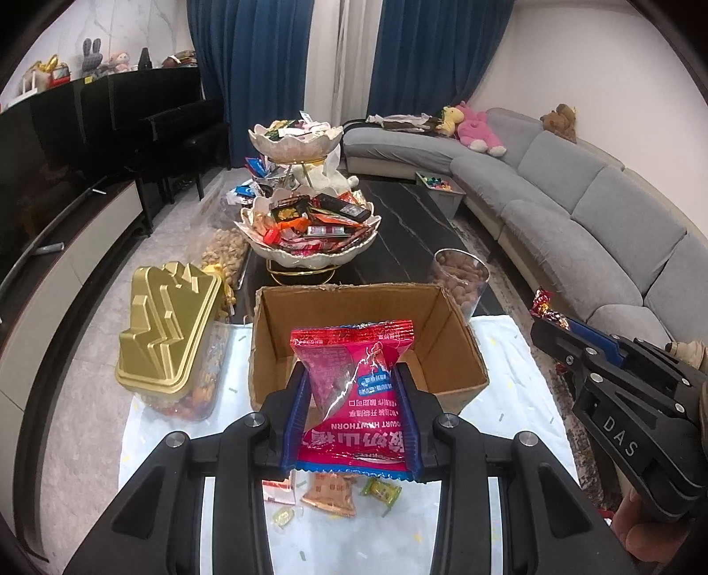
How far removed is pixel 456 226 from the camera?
5.371 feet

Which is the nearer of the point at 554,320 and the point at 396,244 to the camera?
the point at 554,320

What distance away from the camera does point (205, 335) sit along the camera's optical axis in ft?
1.06

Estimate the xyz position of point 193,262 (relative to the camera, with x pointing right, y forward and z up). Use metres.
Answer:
(-0.305, 0.460, 0.074)

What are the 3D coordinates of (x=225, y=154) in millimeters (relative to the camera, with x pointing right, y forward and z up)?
(-1191, 2119, 1387)

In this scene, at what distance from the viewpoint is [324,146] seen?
459 millimetres

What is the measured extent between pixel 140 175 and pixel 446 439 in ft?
5.95

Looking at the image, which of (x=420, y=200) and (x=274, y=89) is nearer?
(x=420, y=200)

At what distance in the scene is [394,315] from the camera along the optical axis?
1.196 feet

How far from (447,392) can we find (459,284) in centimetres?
19.0

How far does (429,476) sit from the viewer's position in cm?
6.2

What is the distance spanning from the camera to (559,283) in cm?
80.0

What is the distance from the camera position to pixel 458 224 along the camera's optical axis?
1.66m

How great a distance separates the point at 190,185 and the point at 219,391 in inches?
88.79

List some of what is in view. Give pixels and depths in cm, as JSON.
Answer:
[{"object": "red hawthorn snack packet", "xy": [354, 385], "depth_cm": 9.6}, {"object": "white cloth", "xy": [509, 354], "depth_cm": 44.5}, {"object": "open cardboard box", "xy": [460, 345], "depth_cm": 30.3}, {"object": "orange packet", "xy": [330, 493], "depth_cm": 25.5}, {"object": "tiered snack bowl", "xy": [310, 221], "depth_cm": 48.0}, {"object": "gold-lidded container", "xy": [171, 327], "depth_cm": 27.8}]

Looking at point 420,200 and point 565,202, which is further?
point 565,202

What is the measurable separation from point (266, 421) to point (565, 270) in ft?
3.57

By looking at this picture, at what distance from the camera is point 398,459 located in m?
0.08
